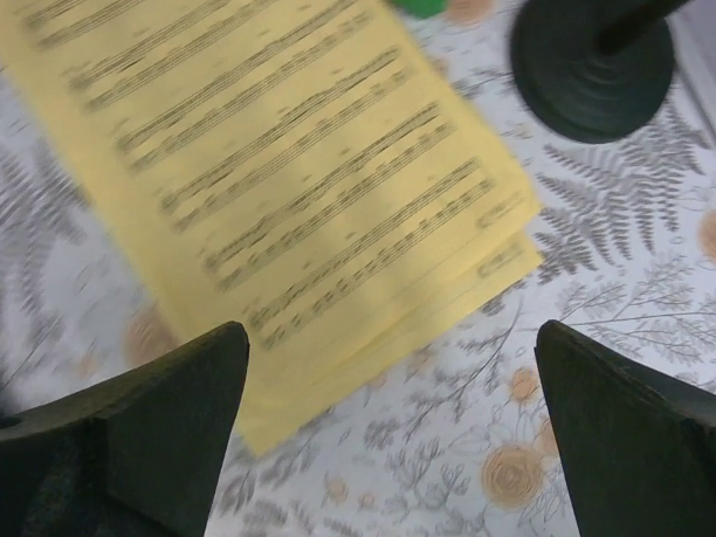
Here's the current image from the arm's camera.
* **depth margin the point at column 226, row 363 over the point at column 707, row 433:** 0.067 metres
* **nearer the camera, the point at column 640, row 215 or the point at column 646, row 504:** the point at column 646, row 504
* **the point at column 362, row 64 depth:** 0.305 metres
